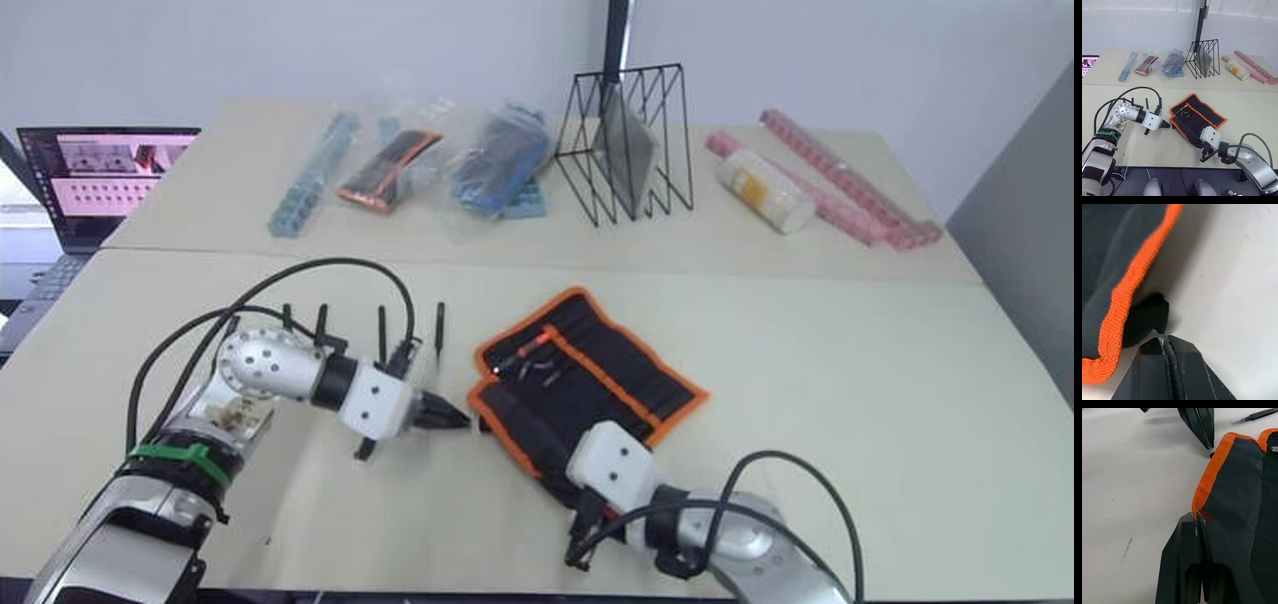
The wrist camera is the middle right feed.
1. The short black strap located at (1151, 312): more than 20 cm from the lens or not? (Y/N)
N.
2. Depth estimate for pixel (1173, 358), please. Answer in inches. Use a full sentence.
From the lens, pixel (1173, 358) is about 3 in away.
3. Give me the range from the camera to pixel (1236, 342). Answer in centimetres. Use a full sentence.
Pixel (1236, 342) has a depth from the camera of 10 cm.
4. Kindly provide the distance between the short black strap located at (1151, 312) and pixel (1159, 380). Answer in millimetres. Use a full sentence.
Measured point to point, the short black strap located at (1151, 312) and pixel (1159, 380) are 49 mm apart.
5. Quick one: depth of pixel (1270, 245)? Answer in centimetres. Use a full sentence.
In camera coordinates, pixel (1270, 245) has a depth of 11 cm.
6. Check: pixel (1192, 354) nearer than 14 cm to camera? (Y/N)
Y.
